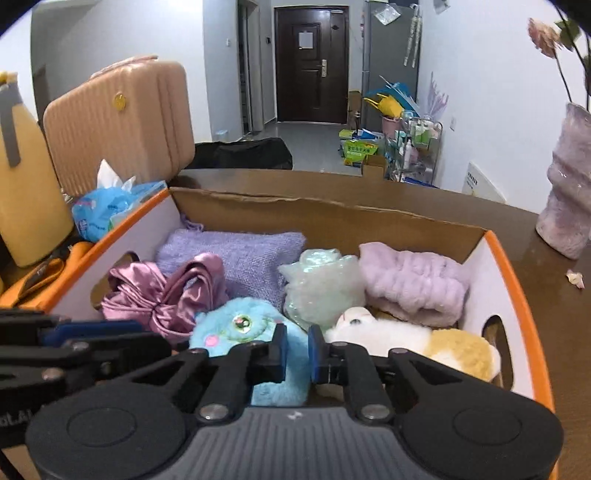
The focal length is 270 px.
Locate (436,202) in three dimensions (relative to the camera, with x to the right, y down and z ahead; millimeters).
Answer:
(218, -101, 383)

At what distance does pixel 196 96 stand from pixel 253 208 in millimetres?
2586

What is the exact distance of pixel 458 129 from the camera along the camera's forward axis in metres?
1.215

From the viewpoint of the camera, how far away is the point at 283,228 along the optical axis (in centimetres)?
25.3

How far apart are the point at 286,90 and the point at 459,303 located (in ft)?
15.162

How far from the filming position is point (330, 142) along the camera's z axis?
10.323 ft

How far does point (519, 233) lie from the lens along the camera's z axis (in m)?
0.324

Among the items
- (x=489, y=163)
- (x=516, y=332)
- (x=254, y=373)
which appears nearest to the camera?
(x=254, y=373)

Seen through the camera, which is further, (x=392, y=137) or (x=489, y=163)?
(x=392, y=137)

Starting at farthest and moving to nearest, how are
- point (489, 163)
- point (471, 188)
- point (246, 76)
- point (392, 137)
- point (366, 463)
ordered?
point (246, 76) → point (392, 137) → point (471, 188) → point (489, 163) → point (366, 463)

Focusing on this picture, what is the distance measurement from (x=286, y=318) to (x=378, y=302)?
0.075m

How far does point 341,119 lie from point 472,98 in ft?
10.945

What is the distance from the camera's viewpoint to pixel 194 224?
0.281m

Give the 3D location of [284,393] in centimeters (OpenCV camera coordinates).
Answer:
(-0.7, 7.2, 14.5)

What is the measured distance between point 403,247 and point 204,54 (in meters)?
2.677

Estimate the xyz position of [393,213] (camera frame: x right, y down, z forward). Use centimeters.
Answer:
(8.1, -4.5, 21.9)

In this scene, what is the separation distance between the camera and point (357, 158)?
93.21 inches

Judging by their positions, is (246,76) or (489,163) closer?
(489,163)

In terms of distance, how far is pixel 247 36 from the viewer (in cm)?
254.0

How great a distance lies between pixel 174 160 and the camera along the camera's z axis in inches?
16.05

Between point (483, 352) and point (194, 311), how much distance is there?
183mm

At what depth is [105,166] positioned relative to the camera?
0.284 metres

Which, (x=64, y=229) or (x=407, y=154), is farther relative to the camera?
(x=407, y=154)
